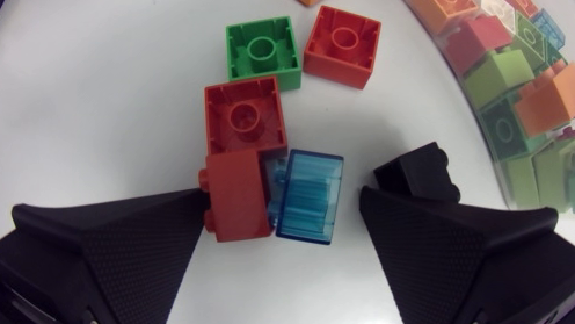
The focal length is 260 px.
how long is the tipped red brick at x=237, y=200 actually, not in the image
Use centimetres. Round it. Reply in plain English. Looks like 3 cm.
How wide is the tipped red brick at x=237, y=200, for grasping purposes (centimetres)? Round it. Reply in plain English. Something like 2 cm.
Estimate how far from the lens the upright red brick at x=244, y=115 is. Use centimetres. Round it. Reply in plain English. Close to 11 cm.
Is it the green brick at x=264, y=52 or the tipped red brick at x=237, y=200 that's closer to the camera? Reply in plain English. That would be the tipped red brick.
